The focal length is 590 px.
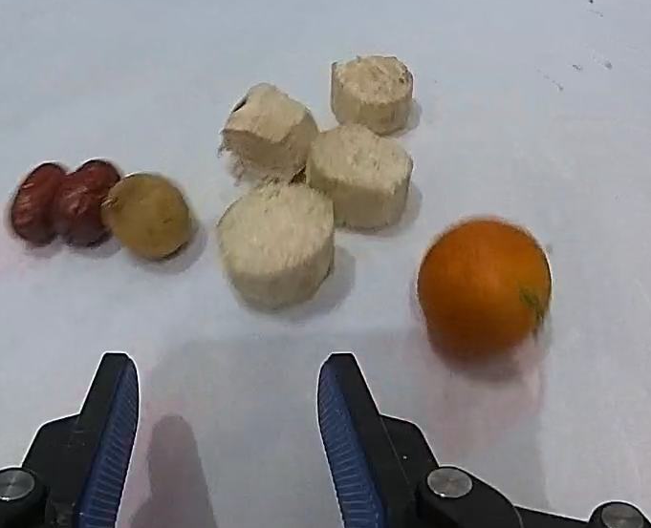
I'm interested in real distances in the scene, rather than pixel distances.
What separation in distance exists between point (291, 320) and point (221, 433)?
0.116ft

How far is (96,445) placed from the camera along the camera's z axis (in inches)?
3.41

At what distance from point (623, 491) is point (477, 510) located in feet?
0.228

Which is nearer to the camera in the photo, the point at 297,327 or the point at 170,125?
the point at 297,327

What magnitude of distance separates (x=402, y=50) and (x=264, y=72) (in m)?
0.055

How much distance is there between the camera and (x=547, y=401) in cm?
13.7

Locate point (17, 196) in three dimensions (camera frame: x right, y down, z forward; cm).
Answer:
(-9.6, -2.1, 16.6)

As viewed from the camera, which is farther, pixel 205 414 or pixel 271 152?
pixel 271 152

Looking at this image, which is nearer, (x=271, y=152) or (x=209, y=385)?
(x=209, y=385)

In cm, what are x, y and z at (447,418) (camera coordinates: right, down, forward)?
(3.0, 3.7, 13.7)

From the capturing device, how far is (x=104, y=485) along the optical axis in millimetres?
85

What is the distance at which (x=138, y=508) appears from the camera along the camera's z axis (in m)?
0.126

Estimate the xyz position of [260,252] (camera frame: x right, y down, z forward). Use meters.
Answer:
(-0.016, -0.003, 0.145)

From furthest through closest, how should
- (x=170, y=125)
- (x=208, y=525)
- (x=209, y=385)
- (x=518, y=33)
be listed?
(x=518, y=33) → (x=170, y=125) → (x=209, y=385) → (x=208, y=525)

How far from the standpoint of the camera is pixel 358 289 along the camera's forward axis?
0.522 feet

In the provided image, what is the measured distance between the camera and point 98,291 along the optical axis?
0.534 feet

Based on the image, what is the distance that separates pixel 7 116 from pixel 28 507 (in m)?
0.198

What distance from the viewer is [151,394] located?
0.144 meters

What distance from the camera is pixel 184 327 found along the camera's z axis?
0.155m

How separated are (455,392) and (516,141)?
0.091 m

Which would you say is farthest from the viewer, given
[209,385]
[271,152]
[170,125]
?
[170,125]

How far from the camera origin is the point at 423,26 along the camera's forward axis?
228 mm

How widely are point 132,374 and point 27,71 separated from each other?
0.191 meters
